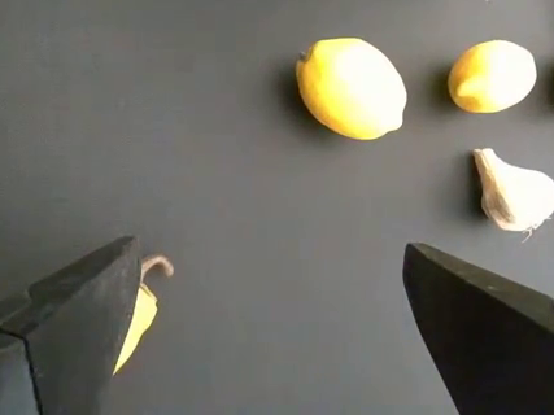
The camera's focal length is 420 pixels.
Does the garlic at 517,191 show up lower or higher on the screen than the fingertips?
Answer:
Higher.
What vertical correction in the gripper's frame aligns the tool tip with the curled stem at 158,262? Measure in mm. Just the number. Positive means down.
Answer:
54
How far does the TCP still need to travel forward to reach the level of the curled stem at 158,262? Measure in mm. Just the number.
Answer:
87
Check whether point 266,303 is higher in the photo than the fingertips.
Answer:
No.
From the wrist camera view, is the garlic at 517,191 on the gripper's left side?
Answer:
No.
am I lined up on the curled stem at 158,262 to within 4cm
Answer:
No.
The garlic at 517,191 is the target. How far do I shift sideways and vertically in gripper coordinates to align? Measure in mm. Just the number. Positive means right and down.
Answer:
[189, 54]
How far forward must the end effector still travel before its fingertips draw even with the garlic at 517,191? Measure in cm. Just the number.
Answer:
18.4
